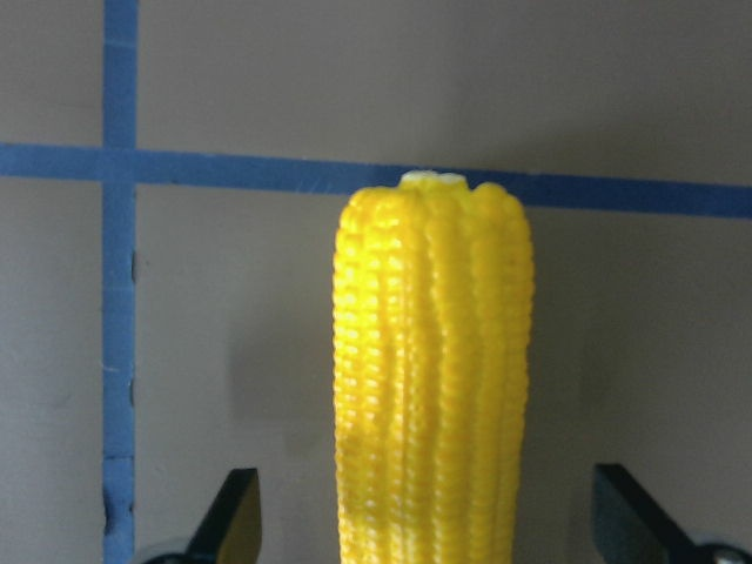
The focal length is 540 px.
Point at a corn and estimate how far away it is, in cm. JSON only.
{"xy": [435, 253], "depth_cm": 12.0}
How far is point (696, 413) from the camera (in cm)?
17.2
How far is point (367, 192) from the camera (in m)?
0.13
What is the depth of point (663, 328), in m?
0.17
